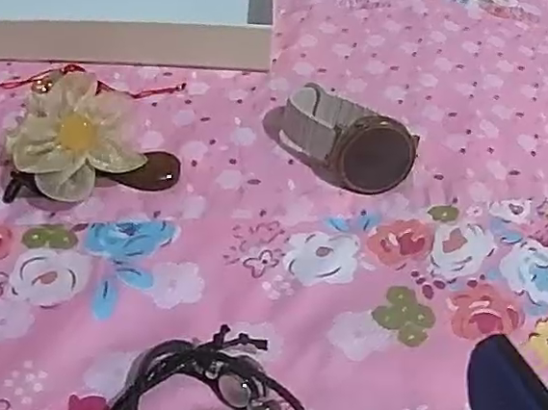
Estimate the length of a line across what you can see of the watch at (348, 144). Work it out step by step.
Physical size ~ 7.8 cm
Edge pixels: (280, 112), (410, 174)
Size in the image = sqrt((410 - 280)**2 + (174 - 112)**2) = 144 px
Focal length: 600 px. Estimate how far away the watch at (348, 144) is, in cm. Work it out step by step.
Distance from the camera = focal length * physical size / size in the image = 600 * 7.8 / 144 = 32.5 cm
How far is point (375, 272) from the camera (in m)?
0.260
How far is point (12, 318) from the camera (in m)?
0.233
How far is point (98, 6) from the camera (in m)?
0.474
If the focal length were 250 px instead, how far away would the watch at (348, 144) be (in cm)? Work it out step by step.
Distance from the camera = focal length * physical size / size in the image = 250 * 7.8 / 144 = 13.5 cm
